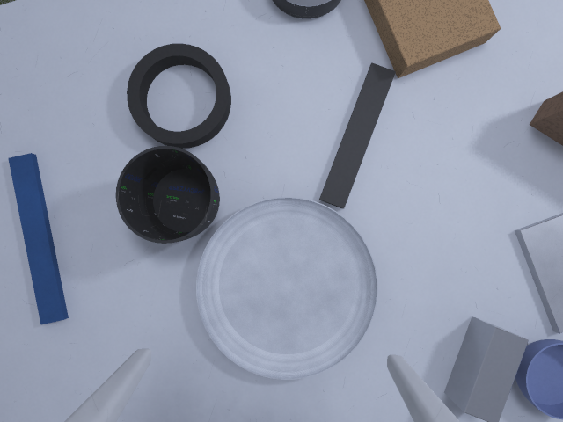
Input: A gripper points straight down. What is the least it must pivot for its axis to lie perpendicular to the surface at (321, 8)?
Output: Roughly 89 degrees
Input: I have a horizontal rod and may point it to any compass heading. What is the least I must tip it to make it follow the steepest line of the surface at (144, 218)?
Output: Roughly 85 degrees
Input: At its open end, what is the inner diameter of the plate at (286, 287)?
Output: Roughly 18 cm
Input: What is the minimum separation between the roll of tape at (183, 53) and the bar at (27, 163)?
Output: Roughly 11 cm
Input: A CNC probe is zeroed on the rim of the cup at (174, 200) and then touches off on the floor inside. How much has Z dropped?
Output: Roughly 8 cm
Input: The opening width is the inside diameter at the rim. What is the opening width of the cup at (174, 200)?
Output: Roughly 8 cm
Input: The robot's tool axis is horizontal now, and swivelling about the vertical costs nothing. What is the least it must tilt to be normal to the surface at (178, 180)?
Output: Roughly 90 degrees
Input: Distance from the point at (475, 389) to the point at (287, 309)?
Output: Roughly 19 cm
